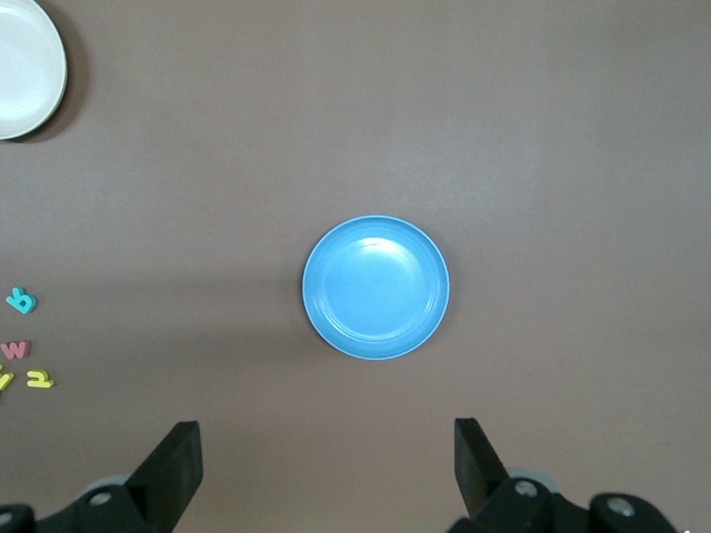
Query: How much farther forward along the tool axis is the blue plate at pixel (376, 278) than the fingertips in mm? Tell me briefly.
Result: Around 433 mm forward.
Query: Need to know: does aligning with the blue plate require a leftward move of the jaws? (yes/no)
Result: No.
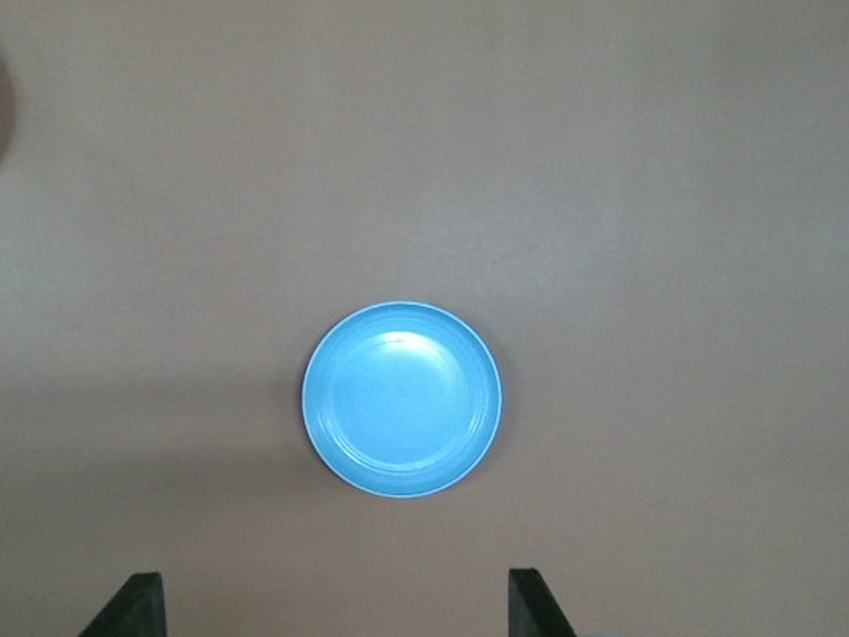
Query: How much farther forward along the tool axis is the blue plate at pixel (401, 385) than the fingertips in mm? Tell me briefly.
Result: Around 433 mm forward.
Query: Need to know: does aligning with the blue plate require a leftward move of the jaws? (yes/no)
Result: No.
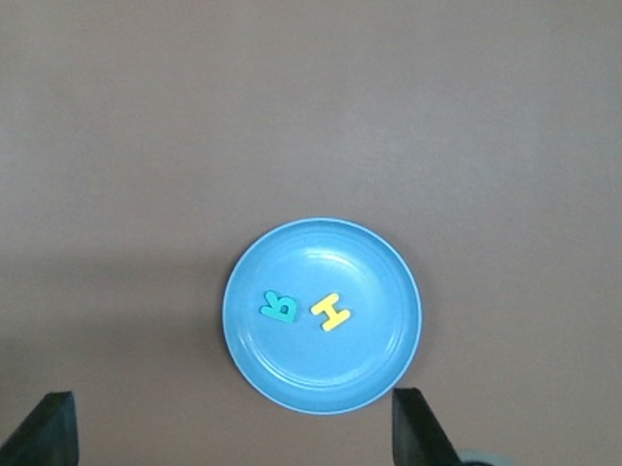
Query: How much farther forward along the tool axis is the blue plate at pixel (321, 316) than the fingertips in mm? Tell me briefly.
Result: Around 379 mm forward.
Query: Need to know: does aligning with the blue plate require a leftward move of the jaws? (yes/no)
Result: No.
